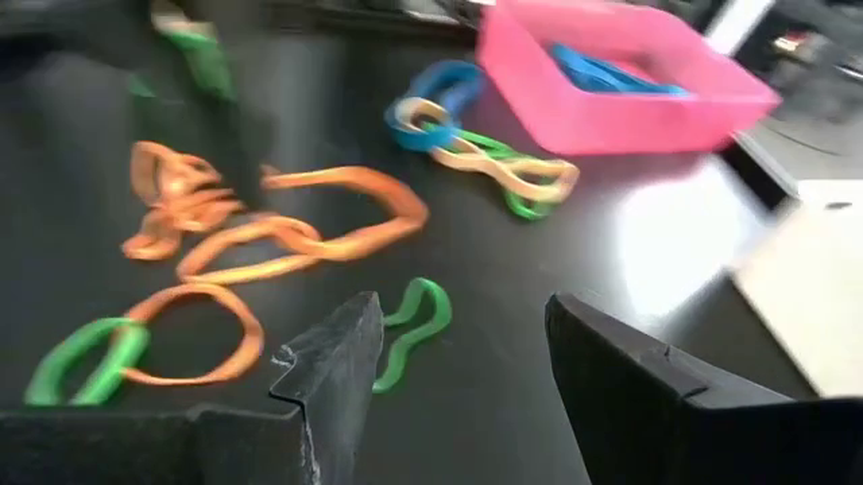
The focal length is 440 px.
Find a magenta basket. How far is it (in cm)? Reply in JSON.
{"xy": [580, 121], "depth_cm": 36.4}
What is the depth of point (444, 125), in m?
0.341
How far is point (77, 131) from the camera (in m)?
0.286
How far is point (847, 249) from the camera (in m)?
0.263
